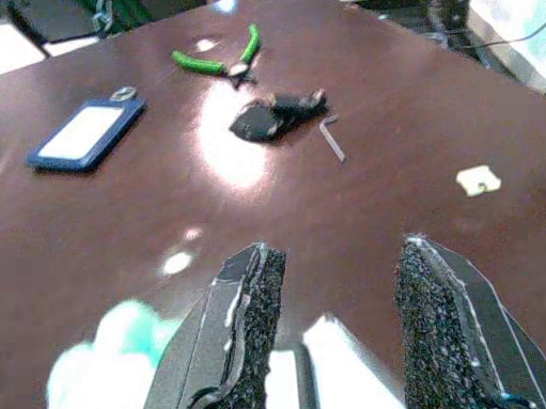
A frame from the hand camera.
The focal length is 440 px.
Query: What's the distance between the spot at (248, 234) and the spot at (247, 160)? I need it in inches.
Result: 3.1 inches
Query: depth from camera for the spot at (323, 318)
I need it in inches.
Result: 8.6 inches
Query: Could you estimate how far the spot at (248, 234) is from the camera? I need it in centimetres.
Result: 27.6 centimetres
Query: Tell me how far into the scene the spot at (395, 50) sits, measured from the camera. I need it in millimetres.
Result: 414 millimetres
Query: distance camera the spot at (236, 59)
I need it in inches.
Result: 18.6 inches
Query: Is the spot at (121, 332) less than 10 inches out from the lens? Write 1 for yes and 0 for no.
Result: 1
